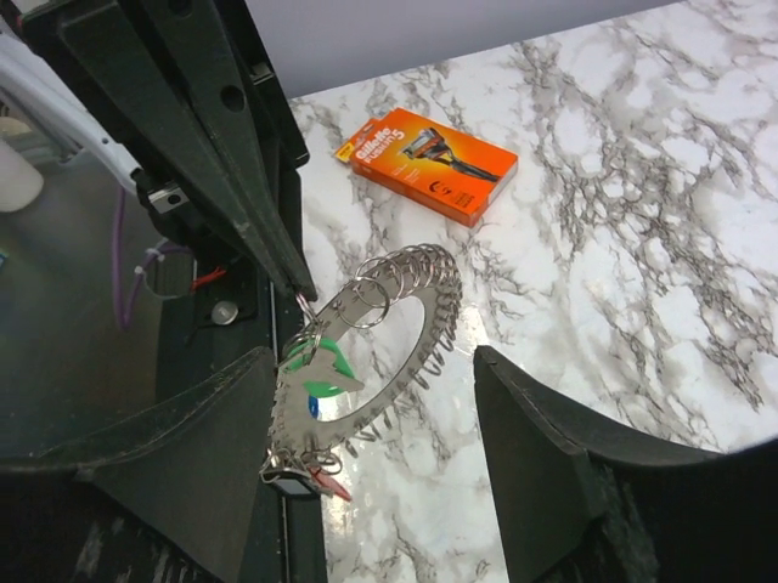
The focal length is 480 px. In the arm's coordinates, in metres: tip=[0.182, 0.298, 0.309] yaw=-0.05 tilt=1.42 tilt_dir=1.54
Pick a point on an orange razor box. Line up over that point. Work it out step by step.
Orange razor box: pixel (450, 170)
Where the gripper would land: (432, 497)
Error right in the image ≈ 0.040 m
Error up in the image ≈ 0.342 m
Image right, in the arm's axes = (cos(yaw), sin(yaw)) = (cos(-0.05), sin(-0.05)) = (0.999, -0.050)
Image up, in the arm's axes = (-sin(yaw), cos(yaw)) = (0.050, 0.999)
Move = error right * image right + error up * image up = 0.040 * (0.999, -0.050) + 0.342 * (0.050, 0.999) = (0.057, 0.340) m
Goal = tip + move = (0.182, 0.298) + (0.057, 0.340) = (0.239, 0.638) m
Length of the move = sqrt(0.057^2 + 0.340^2) = 0.345 m
Already lined up (within 0.02 m)? 0.345 >= 0.02, so no
